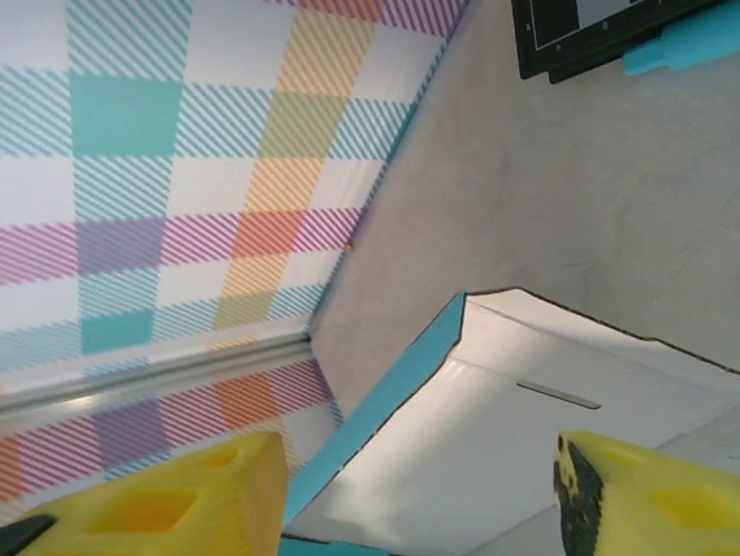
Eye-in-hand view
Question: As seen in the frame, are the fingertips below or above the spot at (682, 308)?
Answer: below

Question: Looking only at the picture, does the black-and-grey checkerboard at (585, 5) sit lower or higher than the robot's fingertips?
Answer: higher

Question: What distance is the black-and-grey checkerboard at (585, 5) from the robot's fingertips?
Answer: about 37.8 cm

